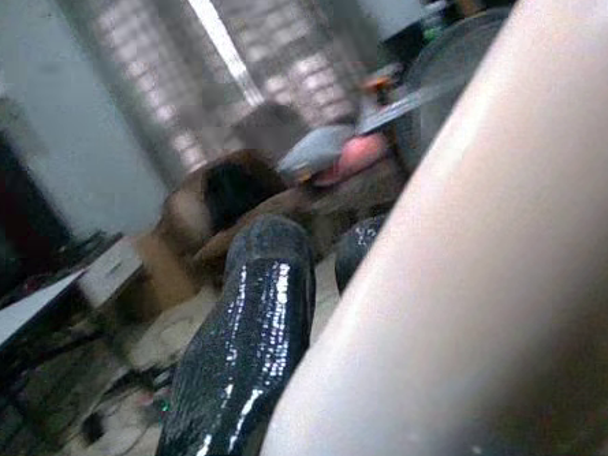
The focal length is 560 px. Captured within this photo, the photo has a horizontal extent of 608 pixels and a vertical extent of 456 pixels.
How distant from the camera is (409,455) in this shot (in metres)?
0.07

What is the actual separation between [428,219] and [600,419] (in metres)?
0.03

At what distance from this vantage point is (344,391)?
0.07 metres

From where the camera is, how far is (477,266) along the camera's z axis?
6.3 cm

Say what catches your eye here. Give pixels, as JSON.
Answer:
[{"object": "blinded window", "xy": [220, 36]}]

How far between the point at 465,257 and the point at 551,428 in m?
0.02

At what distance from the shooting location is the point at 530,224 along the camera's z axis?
6.0 centimetres

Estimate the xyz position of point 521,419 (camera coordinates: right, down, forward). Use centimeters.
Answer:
(2.5, 2.2, 6.6)

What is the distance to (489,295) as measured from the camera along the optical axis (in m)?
0.06

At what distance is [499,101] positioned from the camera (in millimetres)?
61

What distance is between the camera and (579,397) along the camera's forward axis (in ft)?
0.21

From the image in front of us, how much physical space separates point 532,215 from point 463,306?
0.50 inches

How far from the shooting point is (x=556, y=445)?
0.223 ft

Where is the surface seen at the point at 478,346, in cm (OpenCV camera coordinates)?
(2.0, 1.3, 6.4)
